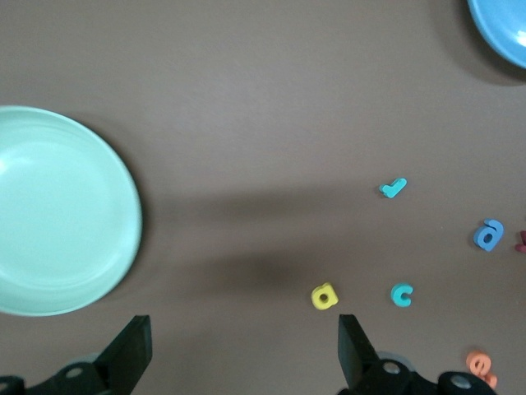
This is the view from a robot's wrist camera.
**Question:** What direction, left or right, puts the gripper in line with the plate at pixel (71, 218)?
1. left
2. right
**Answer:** 1

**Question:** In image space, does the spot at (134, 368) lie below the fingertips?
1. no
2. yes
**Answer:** 2

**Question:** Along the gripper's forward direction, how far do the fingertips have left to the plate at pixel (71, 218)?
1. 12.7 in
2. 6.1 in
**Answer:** 2

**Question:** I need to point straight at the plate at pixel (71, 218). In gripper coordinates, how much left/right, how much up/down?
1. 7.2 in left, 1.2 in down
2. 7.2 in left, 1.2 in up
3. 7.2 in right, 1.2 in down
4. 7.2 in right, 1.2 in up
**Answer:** 2

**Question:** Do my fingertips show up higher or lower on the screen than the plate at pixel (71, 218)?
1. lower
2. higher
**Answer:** 1

